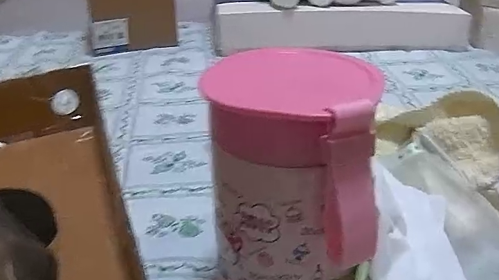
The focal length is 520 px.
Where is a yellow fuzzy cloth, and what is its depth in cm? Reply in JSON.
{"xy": [463, 135], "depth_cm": 35.9}
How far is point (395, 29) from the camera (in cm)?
66.3
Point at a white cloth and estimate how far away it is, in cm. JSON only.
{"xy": [428, 245], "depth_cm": 28.8}
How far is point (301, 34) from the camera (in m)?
0.649
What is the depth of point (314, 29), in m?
0.647
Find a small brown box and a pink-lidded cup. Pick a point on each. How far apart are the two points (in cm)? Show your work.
Small brown box: at (131, 3), depth ≈ 63.8 cm
Pink-lidded cup: at (289, 183), depth ≈ 23.1 cm
Offset across the image ≈ 33.4 cm
Depth offset = 63.8 - 23.1 = 40.7 cm
Straight-line distance = √(offset across the image² + depth offset²) = √(33.4² + 40.7²) = 52.7 cm
